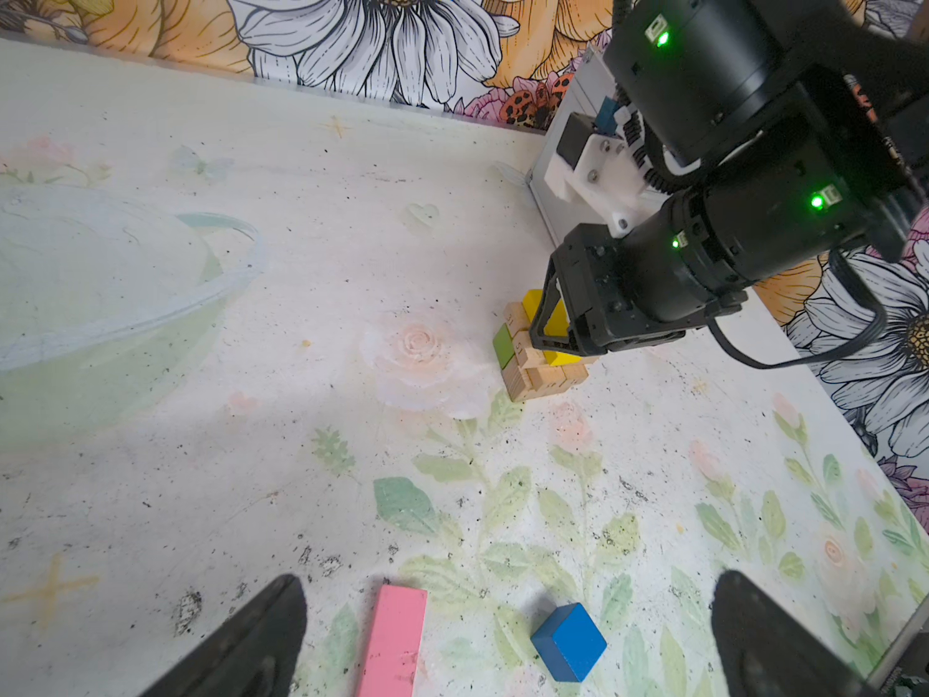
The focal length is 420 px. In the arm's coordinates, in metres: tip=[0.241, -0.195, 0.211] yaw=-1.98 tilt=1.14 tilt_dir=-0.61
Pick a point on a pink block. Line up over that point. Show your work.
Pink block: pixel (396, 637)
Spot straight below the gripper: (376, 658)
Offset right in the image ≈ 0.009 m
Offset up in the image ≈ 0.008 m
Image right, in the arm's axes = (cos(yaw), sin(yaw)) = (cos(-1.98), sin(-1.98)) = (-0.398, -0.917)
Image up, in the arm's axes = (-sin(yaw), cos(yaw)) = (0.917, -0.398)
Move = offset right × image right + offset up × image up = 0.009 × (-0.398, -0.917) + 0.008 × (0.917, -0.398) = (0.004, -0.011) m
New position = tip + move = (0.241, -0.195) + (0.004, -0.011) = (0.245, -0.206) m
Distance to move = √(0.004² + (-0.011)²) = 0.012 m
Lined up before moving (within 0.02 m)? 0.012 < 0.02, so yes
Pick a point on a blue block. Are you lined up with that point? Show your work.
Blue block: pixel (570, 645)
Spot straight below the gripper: (376, 658)
Offset right in the image ≈ 0.114 m
Offset up in the image ≈ 0.006 m
Image right, in the arm's axes = (cos(yaw), sin(yaw)) = (cos(-1.98), sin(-1.98)) = (-0.398, -0.917)
Image up, in the arm's axes = (-sin(yaw), cos(yaw)) = (0.917, -0.398)
Move = offset right × image right + offset up × image up = 0.114 × (-0.398, -0.917) + 0.006 × (0.917, -0.398) = (-0.040, -0.107) m
New position = tip + move = (0.241, -0.195) + (-0.040, -0.107) = (0.201, -0.302) m
Distance to move = √((-0.040)² + (-0.107)²) = 0.114 m
Lined up (within 0.02 m)? 0.114 ≥ 0.02, so no
